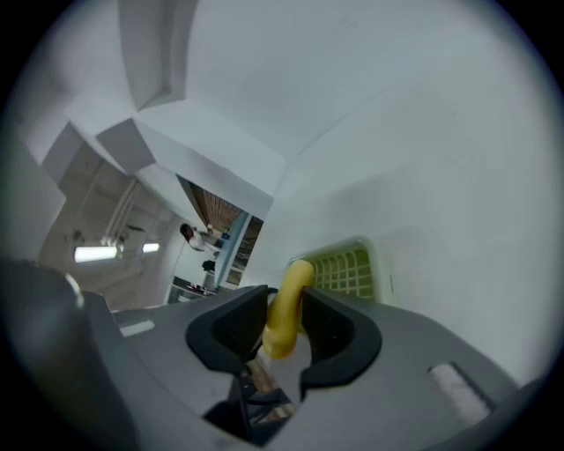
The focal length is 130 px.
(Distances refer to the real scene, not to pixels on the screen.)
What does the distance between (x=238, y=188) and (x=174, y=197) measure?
190.9cm

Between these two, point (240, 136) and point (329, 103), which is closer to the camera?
point (329, 103)

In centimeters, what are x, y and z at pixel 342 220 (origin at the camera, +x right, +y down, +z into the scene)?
(8.3, -0.2, 18.0)

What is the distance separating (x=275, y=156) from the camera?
1.771ft

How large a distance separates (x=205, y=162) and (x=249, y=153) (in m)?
0.175

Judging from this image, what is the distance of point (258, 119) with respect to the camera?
416mm

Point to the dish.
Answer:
(348, 269)

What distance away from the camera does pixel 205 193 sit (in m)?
1.446

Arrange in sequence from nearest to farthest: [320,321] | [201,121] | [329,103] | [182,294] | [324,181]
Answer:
[320,321]
[324,181]
[329,103]
[201,121]
[182,294]

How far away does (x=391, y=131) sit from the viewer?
0.506 ft

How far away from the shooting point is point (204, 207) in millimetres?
2110

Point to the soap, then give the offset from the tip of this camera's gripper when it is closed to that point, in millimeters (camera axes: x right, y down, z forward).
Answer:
(286,304), offset (10, 12, -11)

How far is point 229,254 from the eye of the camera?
3.658 ft

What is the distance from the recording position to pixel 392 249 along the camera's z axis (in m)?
0.103

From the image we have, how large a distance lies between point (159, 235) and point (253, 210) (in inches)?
236.52

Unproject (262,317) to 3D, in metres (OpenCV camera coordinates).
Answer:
(-0.017, 0.075, 0.090)

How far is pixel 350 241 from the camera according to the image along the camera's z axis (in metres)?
0.105

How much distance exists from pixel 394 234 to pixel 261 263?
0.982 ft

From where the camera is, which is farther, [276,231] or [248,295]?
[276,231]
